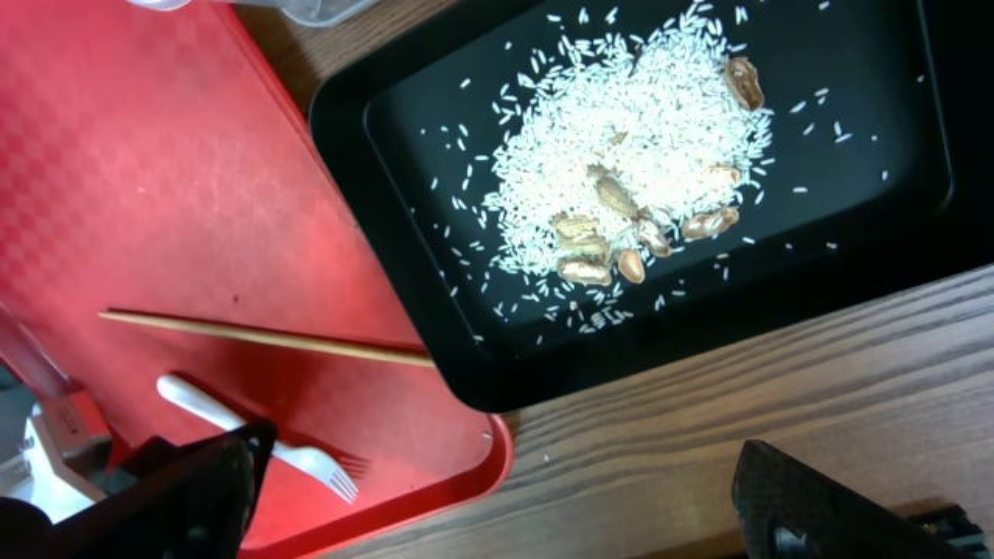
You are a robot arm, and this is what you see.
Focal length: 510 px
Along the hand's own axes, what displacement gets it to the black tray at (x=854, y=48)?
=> Right: 15.8 cm, up: 7.2 cm and forward: 17.0 cm
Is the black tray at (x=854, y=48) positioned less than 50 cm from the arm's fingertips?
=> Yes
